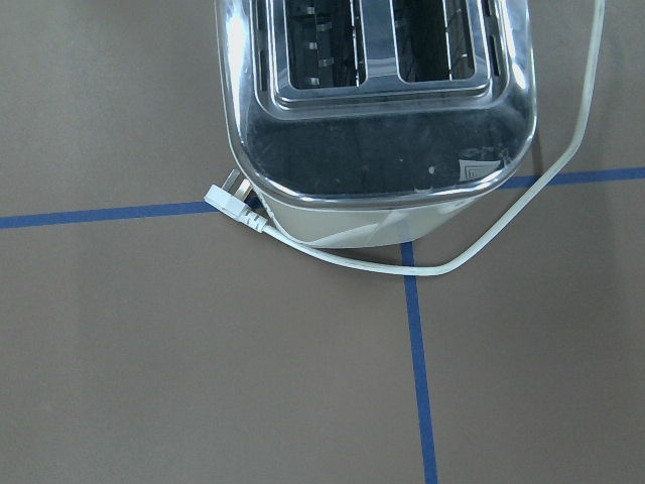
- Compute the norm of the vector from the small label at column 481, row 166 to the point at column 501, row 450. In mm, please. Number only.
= 266
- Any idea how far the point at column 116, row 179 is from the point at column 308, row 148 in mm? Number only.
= 257
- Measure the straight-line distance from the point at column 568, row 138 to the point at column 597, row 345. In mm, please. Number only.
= 179
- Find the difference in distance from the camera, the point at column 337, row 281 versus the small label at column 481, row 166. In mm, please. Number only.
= 176
